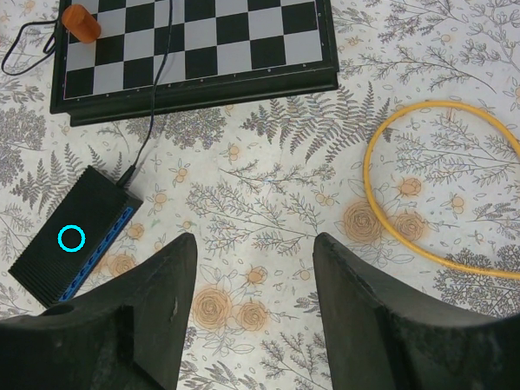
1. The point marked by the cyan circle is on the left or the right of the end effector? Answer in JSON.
{"result": "left"}
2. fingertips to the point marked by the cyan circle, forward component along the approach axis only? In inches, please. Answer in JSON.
{"result_in": 5.1}
